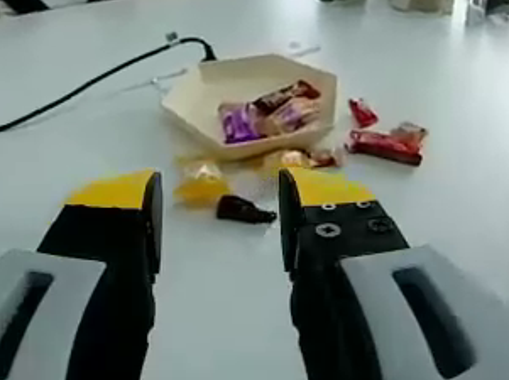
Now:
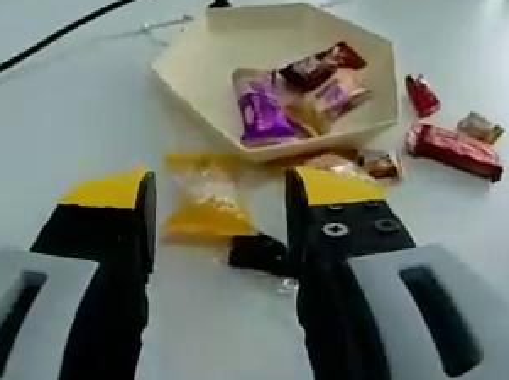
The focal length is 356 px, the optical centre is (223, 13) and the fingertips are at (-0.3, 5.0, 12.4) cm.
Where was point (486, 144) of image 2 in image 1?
[412, 141]
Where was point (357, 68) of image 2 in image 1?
[312, 97]
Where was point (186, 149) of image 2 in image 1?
[188, 155]
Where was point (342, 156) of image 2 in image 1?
[295, 151]
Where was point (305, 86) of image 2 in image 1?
[269, 111]
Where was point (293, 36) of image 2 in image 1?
[266, 79]
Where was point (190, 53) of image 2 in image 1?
[189, 93]
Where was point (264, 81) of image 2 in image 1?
[240, 109]
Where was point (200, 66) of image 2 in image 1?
[196, 102]
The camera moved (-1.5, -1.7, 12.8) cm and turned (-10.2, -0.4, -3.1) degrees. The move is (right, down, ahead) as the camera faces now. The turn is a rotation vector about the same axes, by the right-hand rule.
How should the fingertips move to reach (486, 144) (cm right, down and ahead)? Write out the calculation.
Match in image 1: (412, 141)
Lens distortion: too large to triangulate
Depth ≈ 20.8 cm
Right of the camera ≈ 20.5 cm
Down from the camera ≈ 10.2 cm
From the fingertips = (right, down, depth) - fingertips = (20.5, 10.2, 20.8) - (-0.3, 5.0, 12.4) = (20.8, 5.2, 8.4) cm
Is that point where the fingertips would close? no
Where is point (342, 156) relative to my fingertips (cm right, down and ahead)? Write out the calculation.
Match in image 1: (295, 151)
Lens distortion: noticeable, but triangulation still works here
Without the rotation = (295, 151) rotated by (10.2, 0.4, 3.1) degrees = (288, 86)
Parallax in y = 86 - 156 = -70 px
Pixels from centre = 86 - 13 = 73 px
Depth = (focal length * move down - pixels from centre * move ahead) / parallax = (356 * (-1.7) - 73 * 12.8) / (-70) = (-605.2 - 934.4) / (-70) = -1539.6 / (-70) = 22.0 cm
Right of the camera ≈ 8.1 cm
Down from the camera ≈ 9.7 cm
From the fingertips = (right, down, depth) - fingertips = (8.1, 9.7, 22.0) - (-0.3, 5.0, 12.4) = (8.4, 4.7, 9.6) cm
Is that point where the fingertips would close? no
